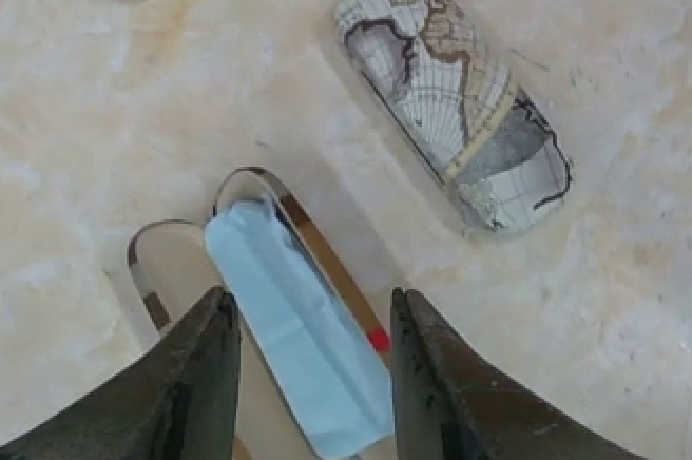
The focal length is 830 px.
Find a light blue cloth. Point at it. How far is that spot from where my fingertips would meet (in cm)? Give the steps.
Where the fingertips would meet: pixel (315, 312), depth ~ 14.9 cm
Light blue cloth: pixel (325, 363), depth ~ 40.2 cm
Forward = object depth - fingertip depth = 40.2 - 14.9 = 25.3 cm
Right of the fingertips ~ 0.7 cm
Down from the fingertips ~ 5.8 cm
Total distance = sqrt(forward**2 + right**2 + down**2) = sqrt(25.3**2 + 0.7**2 + 5.8**2) = 26.0 cm
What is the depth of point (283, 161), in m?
0.44
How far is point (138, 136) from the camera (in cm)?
45.2
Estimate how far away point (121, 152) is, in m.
0.45
